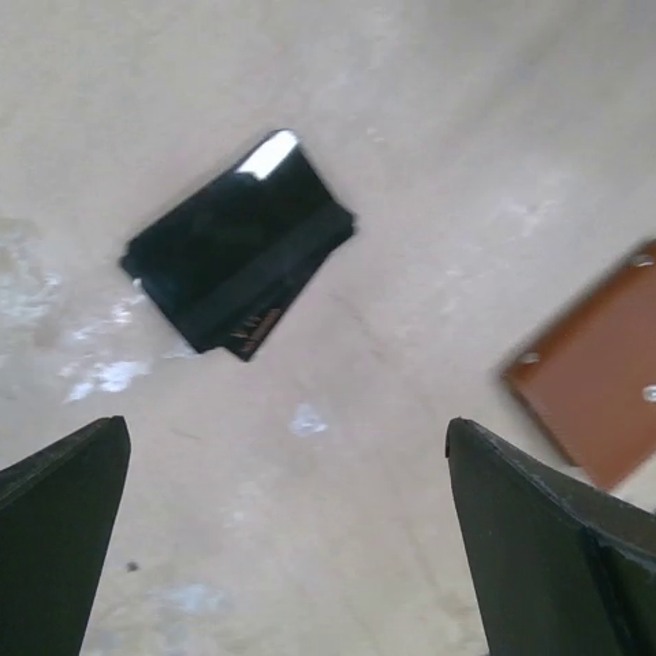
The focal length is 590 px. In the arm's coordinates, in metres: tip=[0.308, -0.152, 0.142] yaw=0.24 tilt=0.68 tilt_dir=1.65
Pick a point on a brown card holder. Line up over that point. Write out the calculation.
Brown card holder: at (634, 361)
Where the gripper would land: (260, 336)
Error right in the picture ≈ 0.181 m
Error up in the picture ≈ -0.011 m
Picture right, in the arm's axes = (cos(yaw), sin(yaw)) = (cos(0.24), sin(0.24)) = (0.971, 0.238)
Picture up, in the arm's axes = (-sin(yaw), cos(yaw)) = (-0.238, 0.971)
Move = error right · picture right + error up · picture up = 0.181 · (0.971, 0.238) + (-0.011) · (-0.238, 0.971) = (0.178, 0.032) m
New position = tip + move = (0.308, -0.152) + (0.178, 0.032) = (0.486, -0.120) m
Distance to move = √(0.178² + 0.032²) = 0.181 m
Already lined up (within 0.02 m)? 0.181 ≥ 0.02, so no
